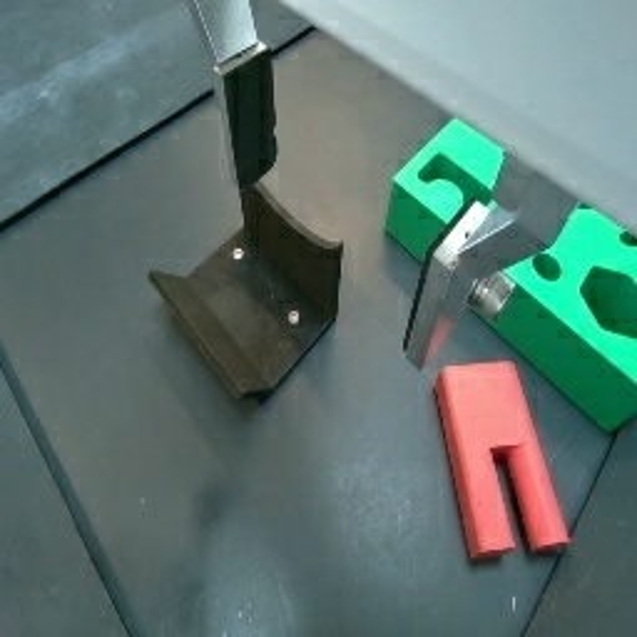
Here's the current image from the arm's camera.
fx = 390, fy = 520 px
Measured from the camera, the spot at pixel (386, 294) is 357 mm away.
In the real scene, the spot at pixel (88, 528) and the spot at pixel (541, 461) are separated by 317 mm, point to point.
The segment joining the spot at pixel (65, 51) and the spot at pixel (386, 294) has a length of 385 mm.
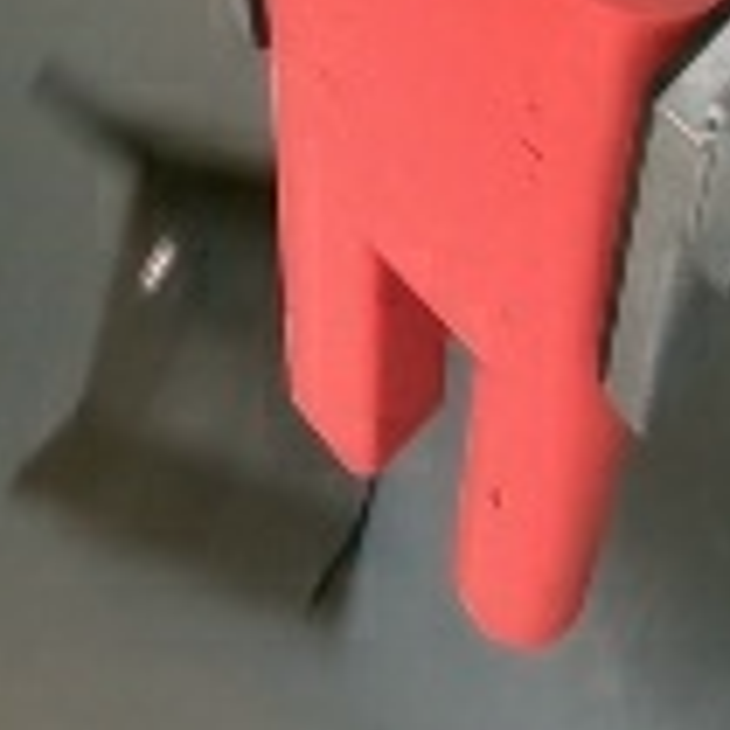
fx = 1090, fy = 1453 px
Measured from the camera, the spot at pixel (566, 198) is 125 mm away.
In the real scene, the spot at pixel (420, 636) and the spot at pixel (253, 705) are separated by 63 mm, point to point.
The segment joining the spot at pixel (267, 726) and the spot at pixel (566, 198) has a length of 283 mm.
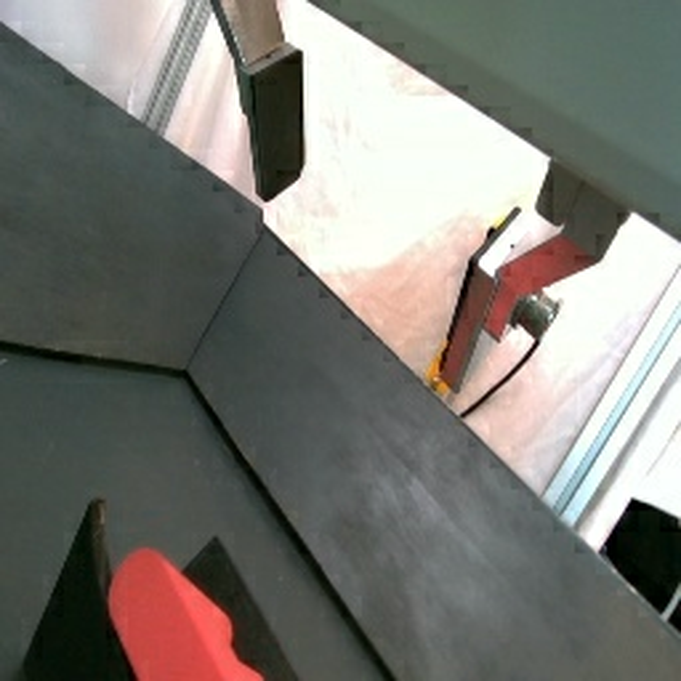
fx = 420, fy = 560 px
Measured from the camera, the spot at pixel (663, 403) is 440 mm away.
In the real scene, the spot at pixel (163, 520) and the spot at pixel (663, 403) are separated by 500 mm, point to point.
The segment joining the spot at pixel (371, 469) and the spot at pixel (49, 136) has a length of 382 mm.
